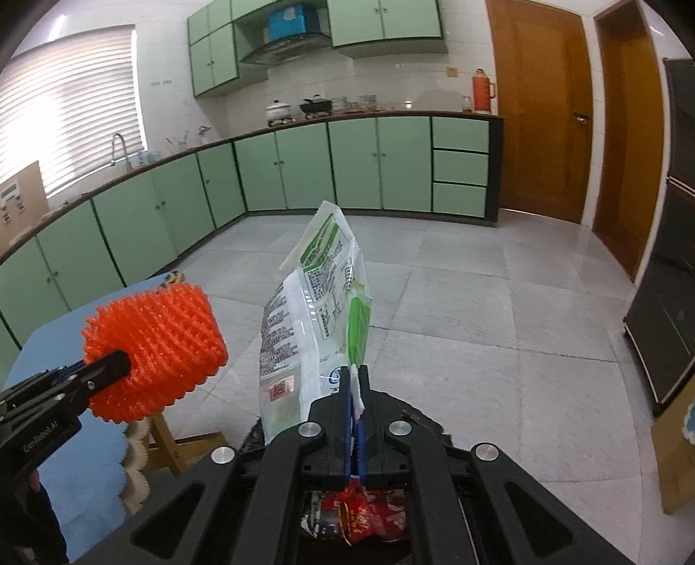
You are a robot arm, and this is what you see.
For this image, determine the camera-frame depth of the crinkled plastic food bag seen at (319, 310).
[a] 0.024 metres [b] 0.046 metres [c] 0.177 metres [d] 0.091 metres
[c] 0.177 metres
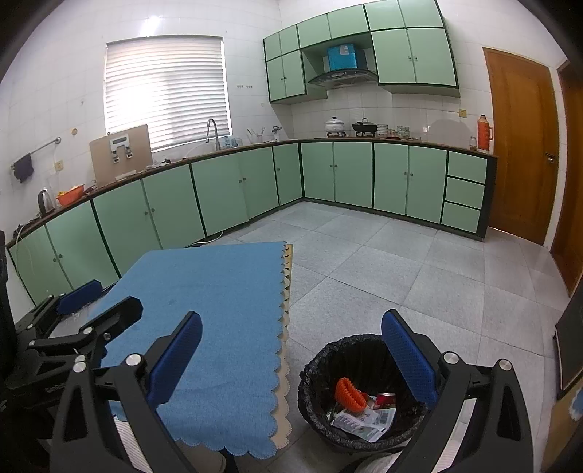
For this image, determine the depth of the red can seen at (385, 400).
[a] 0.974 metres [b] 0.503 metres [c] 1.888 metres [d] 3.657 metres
[b] 0.503 metres
